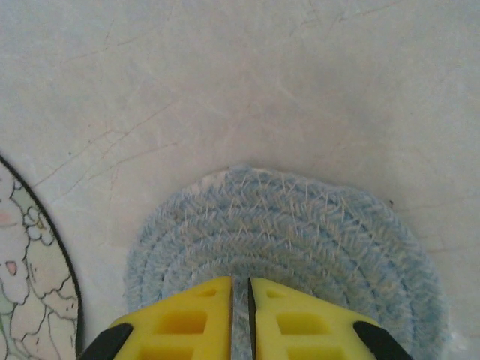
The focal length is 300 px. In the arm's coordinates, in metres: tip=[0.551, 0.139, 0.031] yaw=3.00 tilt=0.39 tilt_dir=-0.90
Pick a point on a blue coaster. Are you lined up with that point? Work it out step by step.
Blue coaster: pixel (301, 224)
Going straight down, the gripper lands at: (245, 284)
Gap right in the picture: about 0.017 m
Gap up in the picture: about 0.023 m
Picture right, in the arm's axes = (cos(yaw), sin(yaw)) = (cos(3.00), sin(3.00)) = (-0.990, 0.141)
Picture up, in the arm's axes = (-sin(yaw), cos(yaw)) = (-0.141, -0.990)
Move = gap right * picture right + gap up * picture up = 0.017 * (-0.990, 0.141) + 0.023 * (-0.141, -0.990) = (-0.020, -0.020) m
New position = tip + move = (0.551, 0.139) + (-0.020, -0.020) = (0.531, 0.119) m
Length of the move = sqrt((-0.020)^2 + (-0.020)^2) = 0.028 m
Lined up (within 0.02 m)? 0.028 >= 0.02, so no
